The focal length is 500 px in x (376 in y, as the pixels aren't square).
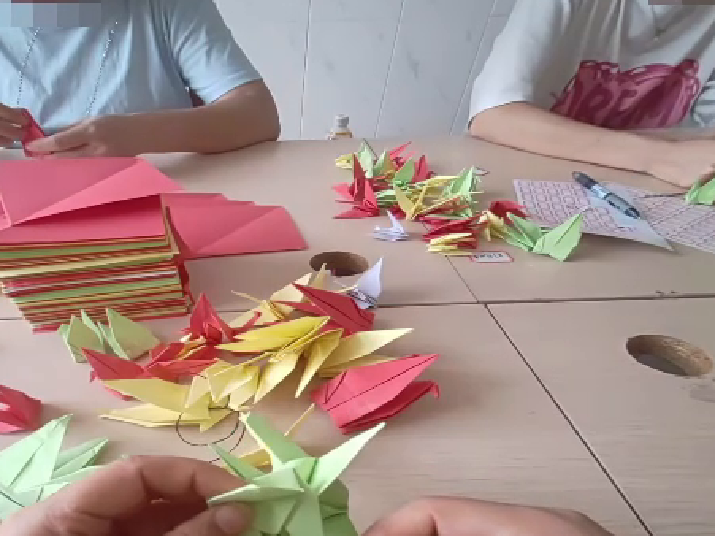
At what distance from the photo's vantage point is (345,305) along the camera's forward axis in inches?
15.00

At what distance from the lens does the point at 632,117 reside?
1049 mm

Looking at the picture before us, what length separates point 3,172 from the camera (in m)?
0.394

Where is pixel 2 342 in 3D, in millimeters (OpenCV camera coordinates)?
(-269, 67, 332)

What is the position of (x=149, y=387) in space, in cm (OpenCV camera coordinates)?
(-12.5, 9.2, 27.4)

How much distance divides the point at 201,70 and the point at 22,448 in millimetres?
754

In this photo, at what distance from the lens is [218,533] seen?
12.8cm

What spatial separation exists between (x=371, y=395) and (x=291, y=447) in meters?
0.109

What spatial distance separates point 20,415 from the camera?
9.79 inches

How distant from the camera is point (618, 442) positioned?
0.311 m

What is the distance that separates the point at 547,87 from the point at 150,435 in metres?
0.946

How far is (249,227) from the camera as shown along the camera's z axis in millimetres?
551

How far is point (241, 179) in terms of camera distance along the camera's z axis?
67.4 cm

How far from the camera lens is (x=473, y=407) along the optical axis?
0.323 m

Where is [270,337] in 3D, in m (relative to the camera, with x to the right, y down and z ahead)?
(-0.054, 0.056, 0.309)
